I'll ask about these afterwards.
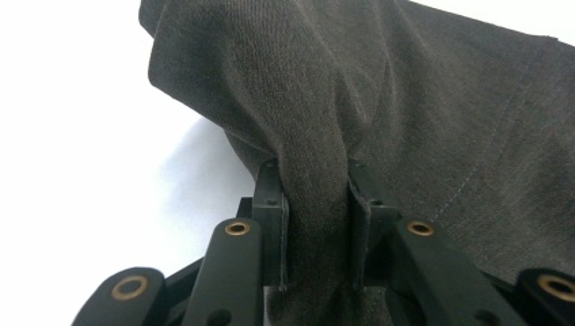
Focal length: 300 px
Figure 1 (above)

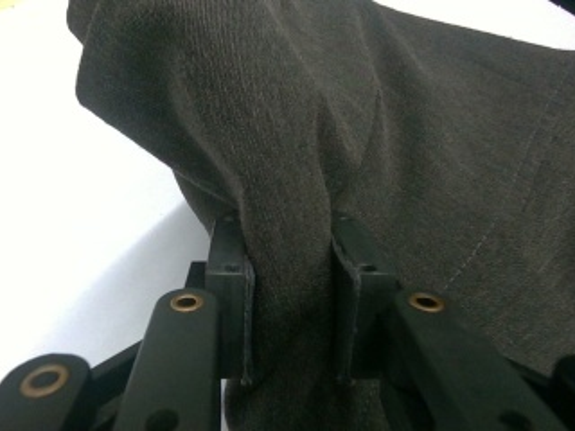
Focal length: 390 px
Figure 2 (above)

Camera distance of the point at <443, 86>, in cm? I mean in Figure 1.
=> About 20.7 cm
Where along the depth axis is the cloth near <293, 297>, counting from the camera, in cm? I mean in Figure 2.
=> About 8.6 cm
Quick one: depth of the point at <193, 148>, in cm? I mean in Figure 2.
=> About 9.2 cm
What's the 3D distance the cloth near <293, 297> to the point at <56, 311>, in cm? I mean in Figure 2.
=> About 15.3 cm
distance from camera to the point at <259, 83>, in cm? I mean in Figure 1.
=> About 8.4 cm
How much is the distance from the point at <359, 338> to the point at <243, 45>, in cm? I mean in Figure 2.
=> About 6.6 cm
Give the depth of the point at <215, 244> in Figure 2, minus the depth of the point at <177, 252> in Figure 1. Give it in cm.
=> -5.3 cm
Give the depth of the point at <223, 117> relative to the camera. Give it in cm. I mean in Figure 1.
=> About 9.9 cm
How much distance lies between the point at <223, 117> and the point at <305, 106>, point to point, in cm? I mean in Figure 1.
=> About 3.0 cm
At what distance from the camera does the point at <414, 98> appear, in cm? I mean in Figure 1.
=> About 19.6 cm
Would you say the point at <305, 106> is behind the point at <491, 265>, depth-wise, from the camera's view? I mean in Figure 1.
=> Nope
